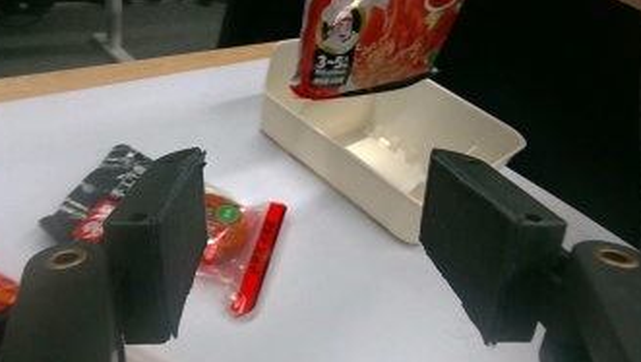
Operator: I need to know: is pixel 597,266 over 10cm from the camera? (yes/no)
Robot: no
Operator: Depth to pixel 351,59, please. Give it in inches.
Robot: 13.1
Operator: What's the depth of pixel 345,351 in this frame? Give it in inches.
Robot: 11.0
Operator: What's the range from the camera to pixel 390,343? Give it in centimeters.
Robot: 29.7
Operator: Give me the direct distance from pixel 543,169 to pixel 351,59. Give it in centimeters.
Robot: 41.3
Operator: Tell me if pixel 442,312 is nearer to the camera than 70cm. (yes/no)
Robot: yes
